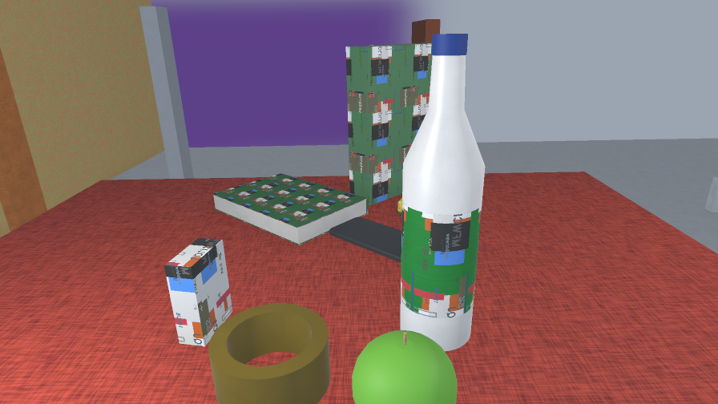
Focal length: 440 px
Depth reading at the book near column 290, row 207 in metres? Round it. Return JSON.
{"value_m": 0.75}
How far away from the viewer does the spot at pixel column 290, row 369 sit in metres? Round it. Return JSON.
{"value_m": 0.36}
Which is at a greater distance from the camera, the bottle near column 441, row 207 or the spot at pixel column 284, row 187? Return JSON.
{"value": "spot at pixel column 284, row 187"}
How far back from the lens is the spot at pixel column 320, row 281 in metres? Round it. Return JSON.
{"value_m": 0.58}
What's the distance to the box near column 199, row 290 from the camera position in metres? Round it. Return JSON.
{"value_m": 0.45}
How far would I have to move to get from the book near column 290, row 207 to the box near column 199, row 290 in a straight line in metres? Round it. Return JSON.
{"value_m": 0.32}
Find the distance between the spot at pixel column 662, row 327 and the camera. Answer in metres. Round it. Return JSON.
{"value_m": 0.48}
